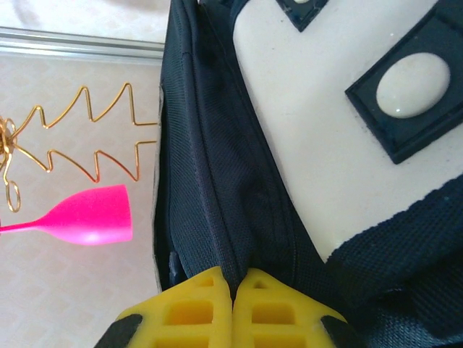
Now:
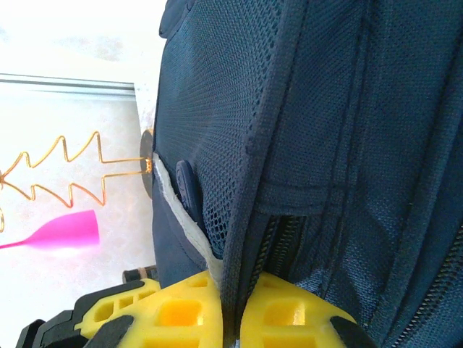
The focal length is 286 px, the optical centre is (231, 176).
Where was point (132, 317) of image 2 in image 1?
on the gripper
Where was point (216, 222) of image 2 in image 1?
moved
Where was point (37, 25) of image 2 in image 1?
out of view
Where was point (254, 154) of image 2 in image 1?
moved
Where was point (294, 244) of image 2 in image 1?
moved
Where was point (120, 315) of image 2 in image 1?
on the gripper
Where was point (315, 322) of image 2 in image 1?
on the gripper
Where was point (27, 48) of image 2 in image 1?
out of view
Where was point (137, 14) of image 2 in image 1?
out of view
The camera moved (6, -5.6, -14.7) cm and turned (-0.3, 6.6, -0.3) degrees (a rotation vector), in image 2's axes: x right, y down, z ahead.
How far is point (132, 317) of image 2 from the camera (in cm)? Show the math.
Same point in image 1: it moves with the camera, so can't triangulate
Depth ≈ 6.3 cm
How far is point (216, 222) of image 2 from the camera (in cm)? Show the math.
Same point in image 1: it moved, so can't triangulate
Depth ≈ 8.6 cm
